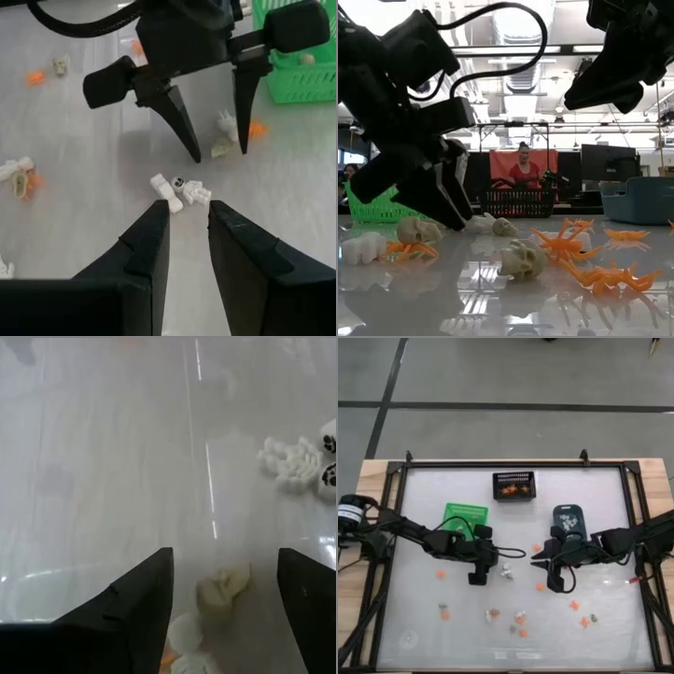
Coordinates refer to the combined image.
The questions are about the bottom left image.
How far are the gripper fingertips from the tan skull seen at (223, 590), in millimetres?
10 millimetres.
